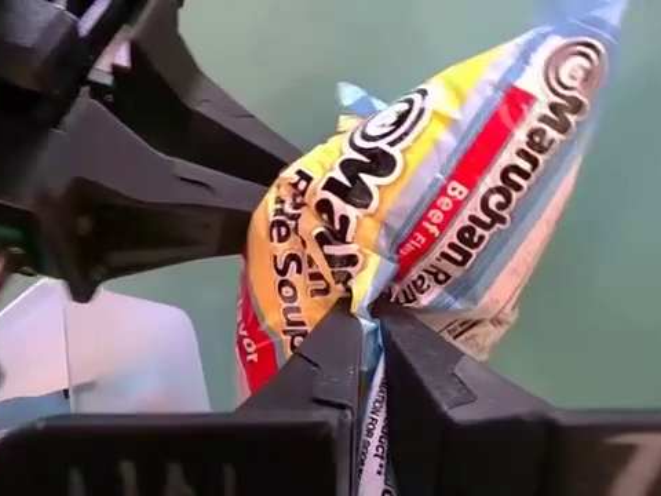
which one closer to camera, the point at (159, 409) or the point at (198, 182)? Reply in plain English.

the point at (198, 182)

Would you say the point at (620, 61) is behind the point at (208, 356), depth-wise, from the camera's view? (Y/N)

N

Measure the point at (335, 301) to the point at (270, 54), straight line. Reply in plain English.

approx 0.145 meters

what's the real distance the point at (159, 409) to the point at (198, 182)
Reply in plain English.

It comes to 0.114 meters.

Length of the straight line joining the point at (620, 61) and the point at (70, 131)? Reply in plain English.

It's about 0.145 meters.

